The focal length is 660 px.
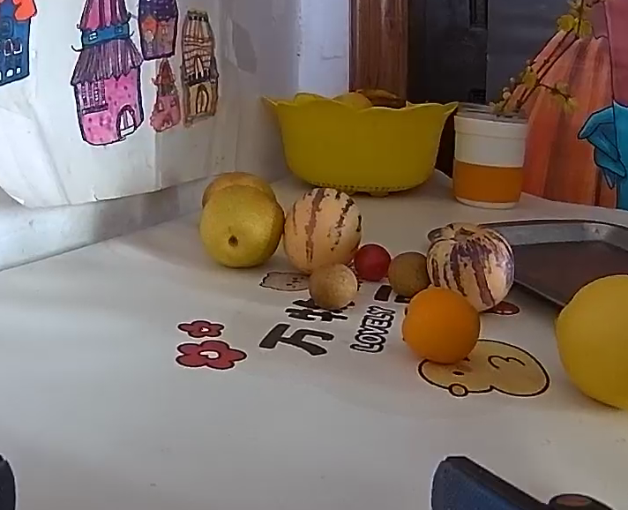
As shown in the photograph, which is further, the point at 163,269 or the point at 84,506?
the point at 163,269

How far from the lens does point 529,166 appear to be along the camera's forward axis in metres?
1.020

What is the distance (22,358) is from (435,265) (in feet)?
0.714

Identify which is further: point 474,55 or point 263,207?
point 474,55

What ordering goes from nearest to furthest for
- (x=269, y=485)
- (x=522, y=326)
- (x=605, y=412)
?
(x=269, y=485) < (x=605, y=412) < (x=522, y=326)

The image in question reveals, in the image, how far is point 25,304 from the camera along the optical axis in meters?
0.288

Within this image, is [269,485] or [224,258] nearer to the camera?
[269,485]

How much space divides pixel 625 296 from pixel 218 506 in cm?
17.6

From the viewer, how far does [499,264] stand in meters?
0.340

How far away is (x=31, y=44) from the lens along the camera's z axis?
0.344 meters

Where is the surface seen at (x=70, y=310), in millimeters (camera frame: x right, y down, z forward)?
(-117, 26, 300)

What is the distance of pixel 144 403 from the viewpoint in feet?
0.764

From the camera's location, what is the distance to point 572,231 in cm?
54.4

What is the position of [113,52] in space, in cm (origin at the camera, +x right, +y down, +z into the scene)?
(-13.5, -14.3, 42.4)

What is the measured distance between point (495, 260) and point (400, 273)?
0.061 meters

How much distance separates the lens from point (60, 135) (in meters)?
0.378

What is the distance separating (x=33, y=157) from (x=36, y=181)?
0.014m

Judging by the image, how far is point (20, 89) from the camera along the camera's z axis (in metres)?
0.343

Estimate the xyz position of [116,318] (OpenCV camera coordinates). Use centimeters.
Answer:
(-9.5, 3.1, 30.5)

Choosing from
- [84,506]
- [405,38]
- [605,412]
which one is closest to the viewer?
[84,506]

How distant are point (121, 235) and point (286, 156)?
1.025 feet

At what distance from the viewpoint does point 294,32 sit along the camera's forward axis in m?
0.813

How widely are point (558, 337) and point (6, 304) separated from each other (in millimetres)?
248
